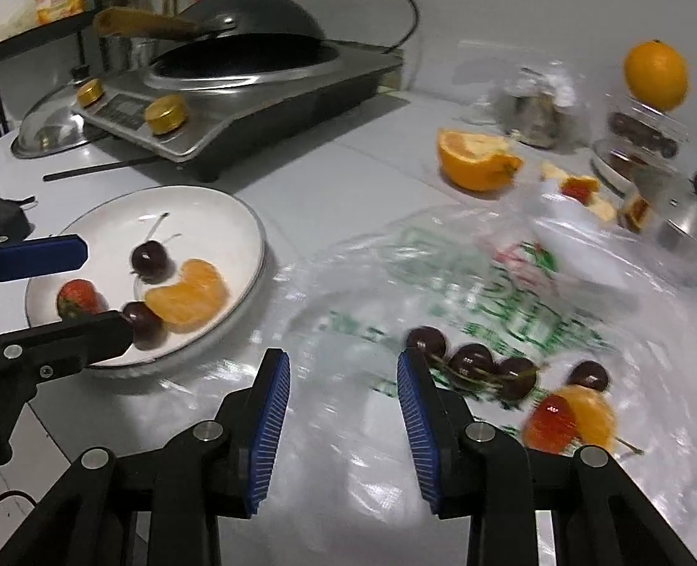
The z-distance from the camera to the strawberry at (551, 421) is 17.1 centimetres.
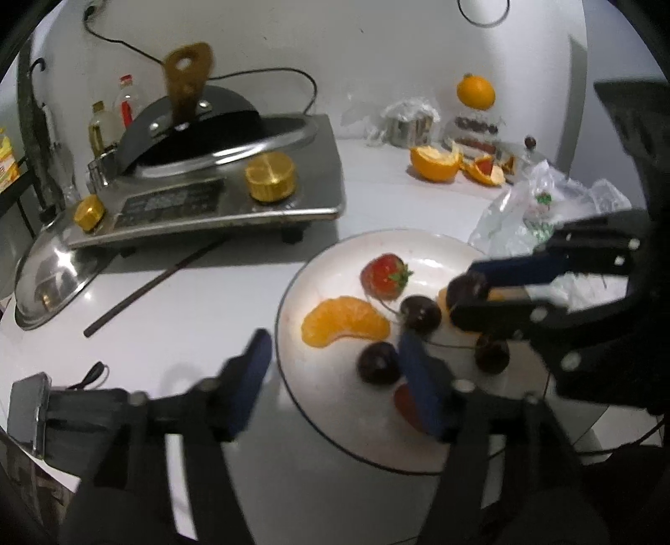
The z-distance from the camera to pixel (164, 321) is 18.3 centimetres.
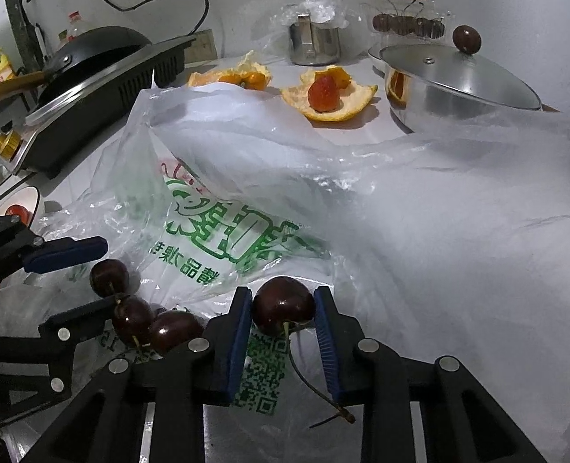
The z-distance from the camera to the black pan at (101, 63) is 34.4 centimetres.
